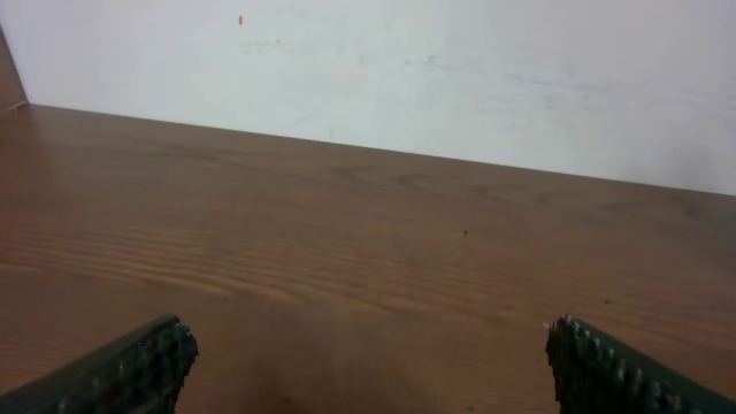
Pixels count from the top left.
- Calculate the distance from pixel [104, 307] to pixel [277, 317]. [metres]
- I'd say 0.131 m.
- Compute the depth of pixel [354, 78] in camera coordinates. [metres]
- The camera is 0.553 m from pixel [354, 78].
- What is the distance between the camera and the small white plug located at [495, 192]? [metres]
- I'd need a view that shows the small white plug, and this one doesn't.
